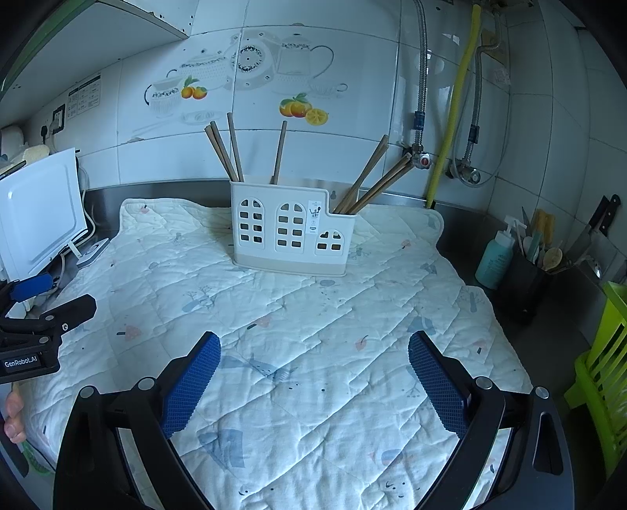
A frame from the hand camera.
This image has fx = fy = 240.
Operator: Compute the depth of the spot at [166, 298] in camera coordinates. Answer in mm. Reply in plain English.
Robot: The spot at [166, 298] sits about 300 millimetres away.
Operator: Looking at this photo, is the spot at [445, 208] or the spot at [250, 99] farther from where the picture was taken? Reply in plain English.
Robot: Farther: the spot at [445, 208]
Operator: Say the depth of the spot at [346, 330]. Answer in mm. Reply in plain English.
Robot: About 292 millimetres.
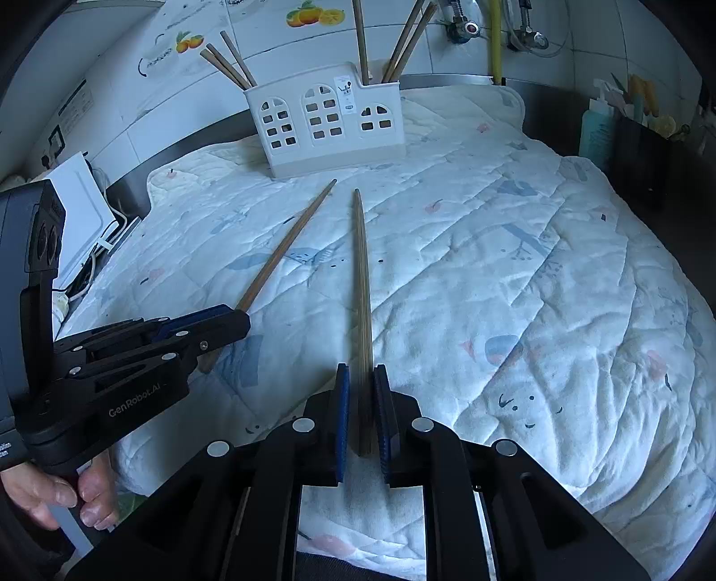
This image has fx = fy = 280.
Operator: Compute the depth of the spot at [413, 162] in camera coordinates. Answer in mm. Reply in plain English.
Robot: The spot at [413, 162] sits about 301 millimetres away.
Operator: Looking at this photo, is the spot at [461, 341] or the spot at [317, 154] farther from where the picture was taken? Reply in plain English.
Robot: Farther: the spot at [317, 154]
Operator: Say the depth of the spot at [357, 224]. Answer in mm. Reply in plain English.
Robot: About 215 millimetres.
